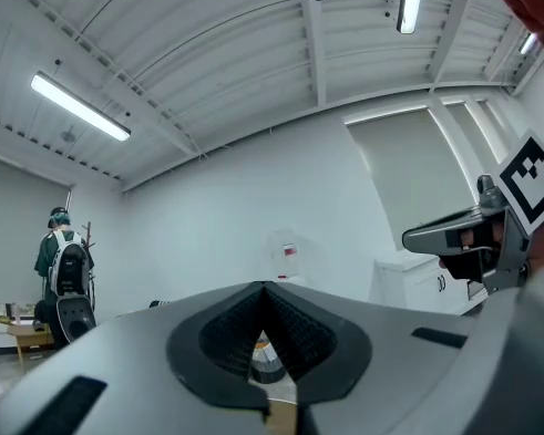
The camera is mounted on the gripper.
Prompt: Depth-wise, the spot at (288, 211) or the spot at (197, 187): which comes first?
Response: the spot at (288, 211)

Prompt: Guess how far the spot at (120, 241) is from the lens. A rough figure will do. Spell it out.
Response: two hundred forty-six centimetres

Prompt: Which of the spot at (304, 239) or the spot at (238, 167) is the shorter distance from the camera?
Response: the spot at (304, 239)

Prompt: Distance from the spot at (304, 239) to the spot at (288, 211)? A rough figure will do. Spell it out.
Response: thirty-five centimetres

Prompt: depth from camera for the spot at (256, 196)
A rough figure will do. Spell it out.
Response: two hundred three centimetres

Prompt: The spot at (110, 148) to the spot at (238, 167), how far? A rough figure will do. Spell it out.
Response: two hundred twenty-one centimetres

Prompt: Depth to the spot at (110, 148), please. A rough figure will do. Spell it out.
Response: one hundred eighty-seven centimetres

